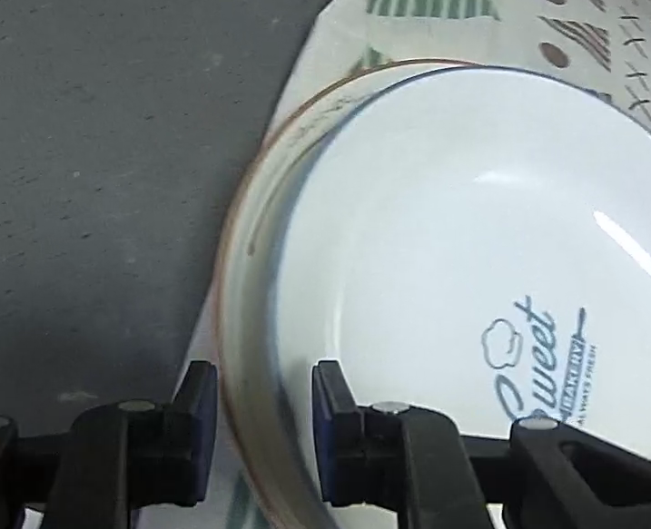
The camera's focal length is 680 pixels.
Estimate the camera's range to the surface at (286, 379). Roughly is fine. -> 0.16m.
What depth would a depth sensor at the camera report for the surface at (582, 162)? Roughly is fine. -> 0.23m.
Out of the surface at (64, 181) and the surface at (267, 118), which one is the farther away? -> The surface at (267, 118).
